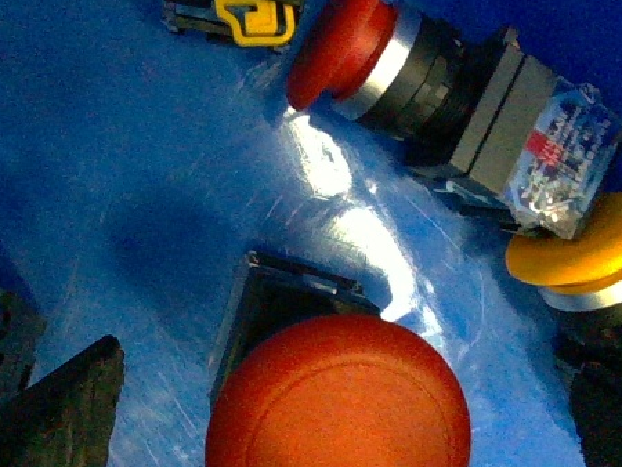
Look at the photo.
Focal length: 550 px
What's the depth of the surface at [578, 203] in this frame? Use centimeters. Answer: 12.9cm
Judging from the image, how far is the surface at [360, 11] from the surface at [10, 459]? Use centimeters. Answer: 9.5cm
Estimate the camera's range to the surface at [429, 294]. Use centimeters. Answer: 15.4cm
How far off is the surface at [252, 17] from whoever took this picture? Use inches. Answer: 4.2in
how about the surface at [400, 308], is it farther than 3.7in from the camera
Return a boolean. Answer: true
